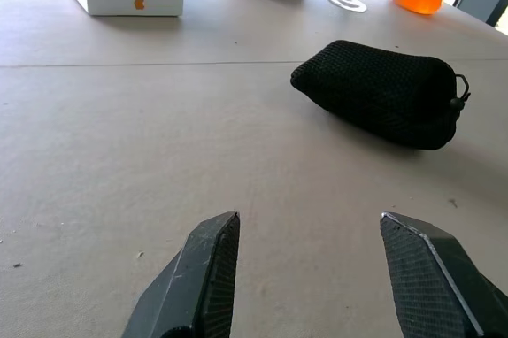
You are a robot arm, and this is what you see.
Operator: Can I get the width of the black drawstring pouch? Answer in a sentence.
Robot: The estimated width of the black drawstring pouch is 5.8 cm.
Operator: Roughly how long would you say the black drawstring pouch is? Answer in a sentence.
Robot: At full length, the black drawstring pouch measures close to 11.5 cm.
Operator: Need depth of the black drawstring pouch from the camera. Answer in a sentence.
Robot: The black drawstring pouch lies at roughly 24.0 cm from the camera.
